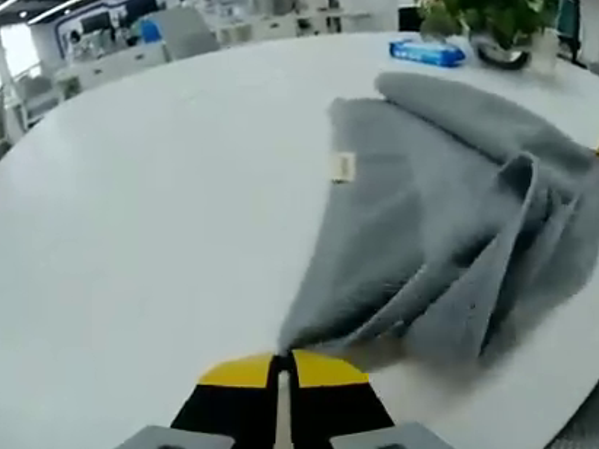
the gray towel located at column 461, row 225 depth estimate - 16 centimetres
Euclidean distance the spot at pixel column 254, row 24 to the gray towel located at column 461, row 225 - 283 centimetres
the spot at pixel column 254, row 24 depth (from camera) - 231 centimetres
